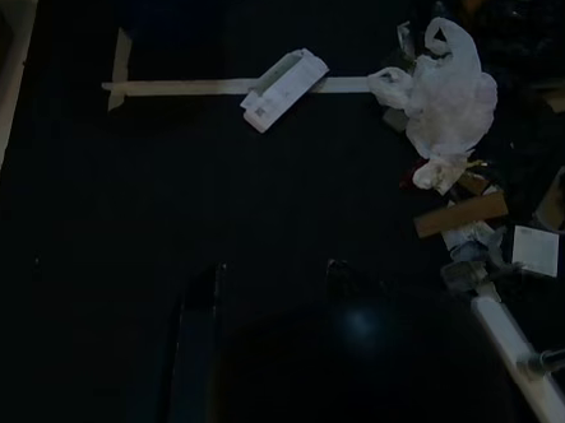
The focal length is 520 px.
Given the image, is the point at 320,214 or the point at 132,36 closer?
the point at 320,214

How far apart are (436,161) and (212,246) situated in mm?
333

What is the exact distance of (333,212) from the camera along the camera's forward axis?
0.733m

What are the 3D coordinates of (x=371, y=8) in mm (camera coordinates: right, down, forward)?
(154, -352, 905)

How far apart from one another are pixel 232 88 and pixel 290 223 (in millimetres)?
251

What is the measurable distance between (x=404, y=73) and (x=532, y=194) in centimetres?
24.6

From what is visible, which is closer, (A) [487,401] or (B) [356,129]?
(A) [487,401]

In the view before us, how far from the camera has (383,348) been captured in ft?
0.255

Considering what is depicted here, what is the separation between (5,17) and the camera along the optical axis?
87.9cm

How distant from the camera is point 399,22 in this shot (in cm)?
89.3

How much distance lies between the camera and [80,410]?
2.016 ft

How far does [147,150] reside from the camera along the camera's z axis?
769mm

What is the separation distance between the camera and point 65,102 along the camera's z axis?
0.805m

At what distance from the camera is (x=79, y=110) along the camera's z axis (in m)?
0.798

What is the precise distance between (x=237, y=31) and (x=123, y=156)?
29.9 centimetres

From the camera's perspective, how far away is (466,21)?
2.665 feet

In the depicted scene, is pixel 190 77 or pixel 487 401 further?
pixel 190 77

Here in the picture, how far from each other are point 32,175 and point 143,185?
171 millimetres

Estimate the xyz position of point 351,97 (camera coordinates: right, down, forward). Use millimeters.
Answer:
(107, -178, 820)

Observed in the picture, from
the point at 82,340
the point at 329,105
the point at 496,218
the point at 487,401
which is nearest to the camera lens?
the point at 487,401

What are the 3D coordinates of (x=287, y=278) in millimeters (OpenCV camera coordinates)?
(6, 88, 689)

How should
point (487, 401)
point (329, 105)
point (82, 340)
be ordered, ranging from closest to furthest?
point (487, 401)
point (82, 340)
point (329, 105)

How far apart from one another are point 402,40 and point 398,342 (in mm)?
846
